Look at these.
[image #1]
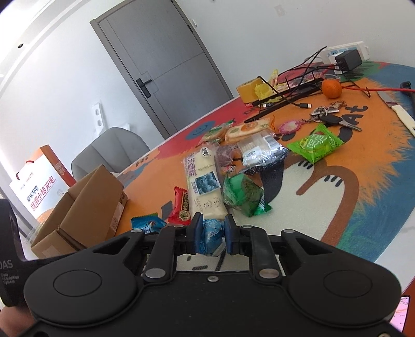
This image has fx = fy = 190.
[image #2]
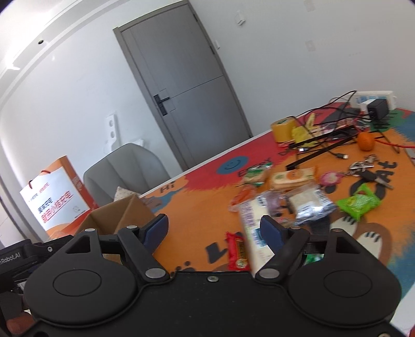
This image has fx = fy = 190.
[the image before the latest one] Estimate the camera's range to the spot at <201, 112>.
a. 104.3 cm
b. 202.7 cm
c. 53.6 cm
b
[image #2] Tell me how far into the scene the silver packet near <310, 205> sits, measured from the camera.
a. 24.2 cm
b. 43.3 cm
a
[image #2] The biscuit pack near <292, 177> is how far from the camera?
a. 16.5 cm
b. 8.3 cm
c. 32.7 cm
c
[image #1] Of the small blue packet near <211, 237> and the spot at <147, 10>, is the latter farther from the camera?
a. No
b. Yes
b
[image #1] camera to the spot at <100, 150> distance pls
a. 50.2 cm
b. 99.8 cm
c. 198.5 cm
b
